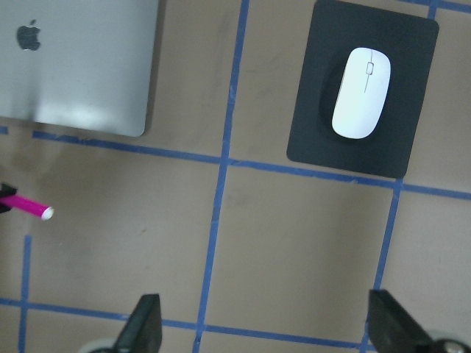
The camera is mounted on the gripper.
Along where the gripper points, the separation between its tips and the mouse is 27 centimeters.
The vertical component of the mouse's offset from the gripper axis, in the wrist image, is 16 centimeters up.
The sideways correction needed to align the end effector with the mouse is 15 centimeters right.
